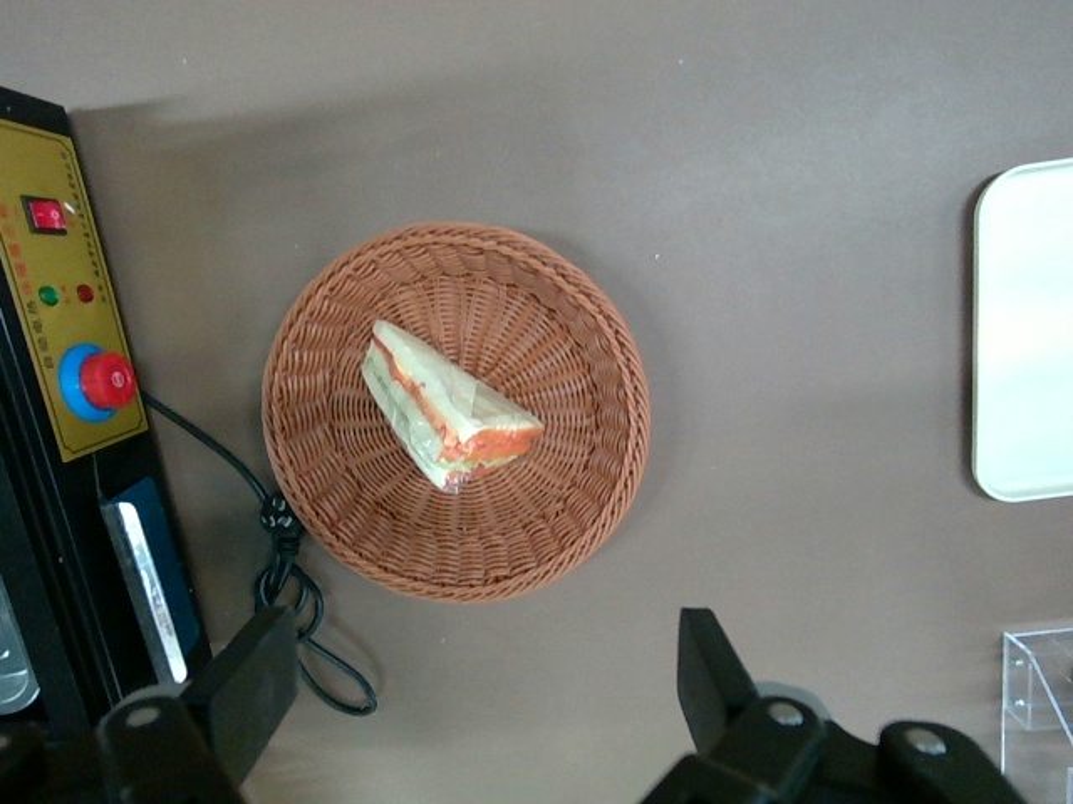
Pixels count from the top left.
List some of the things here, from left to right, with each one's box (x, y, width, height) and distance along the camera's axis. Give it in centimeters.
1. black yellow control box: [0, 119, 146, 342]; 45.3 cm
2. brown wicker basket: [263, 223, 388, 378]; 50.7 cm
3. wrapped sandwich: [362, 320, 181, 172]; 41.9 cm
4. white tray: [972, 159, 101, 342]; 51.0 cm

